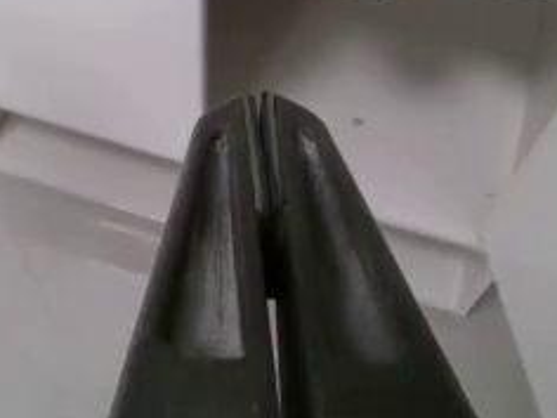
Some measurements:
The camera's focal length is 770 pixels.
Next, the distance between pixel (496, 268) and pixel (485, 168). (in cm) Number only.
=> 11.2
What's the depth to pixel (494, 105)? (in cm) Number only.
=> 81.2
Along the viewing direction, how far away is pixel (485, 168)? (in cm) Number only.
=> 78.1
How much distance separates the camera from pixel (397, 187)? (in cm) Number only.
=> 76.6
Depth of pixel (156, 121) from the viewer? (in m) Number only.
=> 0.715
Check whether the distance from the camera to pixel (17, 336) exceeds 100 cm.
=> No.
